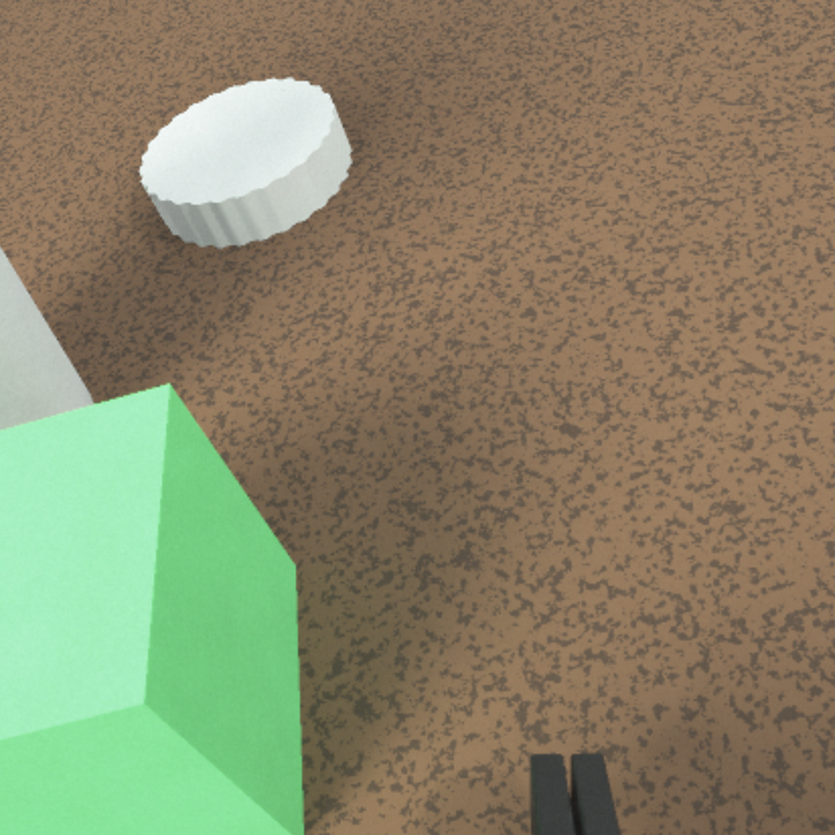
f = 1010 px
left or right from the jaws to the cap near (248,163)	Left
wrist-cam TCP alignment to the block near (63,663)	57 mm left and 21 mm up
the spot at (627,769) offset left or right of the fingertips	10 mm right
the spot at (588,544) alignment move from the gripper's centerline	7 mm right and 15 mm up
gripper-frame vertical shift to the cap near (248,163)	75 mm up
